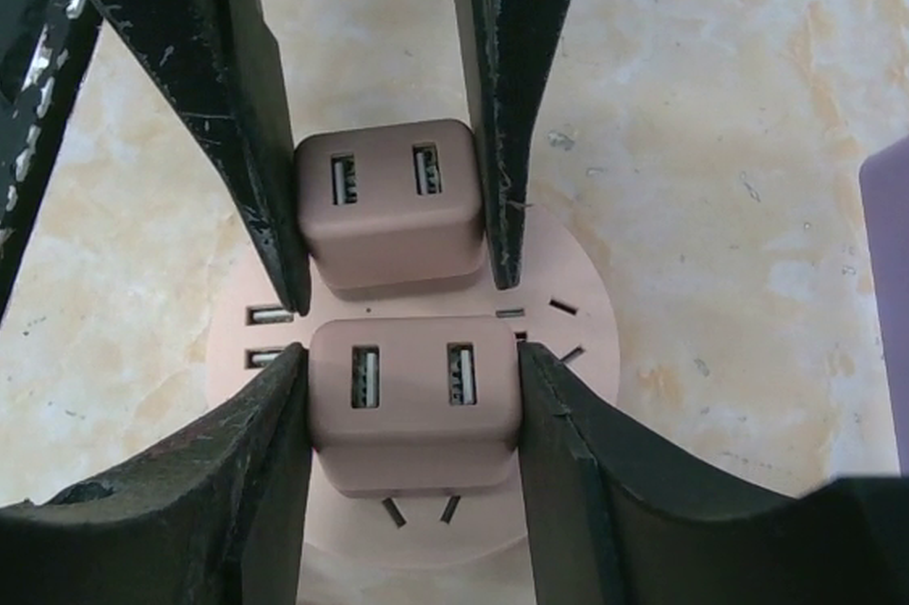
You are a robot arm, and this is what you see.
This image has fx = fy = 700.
**Suppose the plug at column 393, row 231 is moved to where the round pink socket now sits. Which way does it go in the image, left or right?
A) right B) left**
A)

**Scanning the photo from right to left, which object comes up first: the round pink socket or the plug?
A) the round pink socket B) the plug**
A)

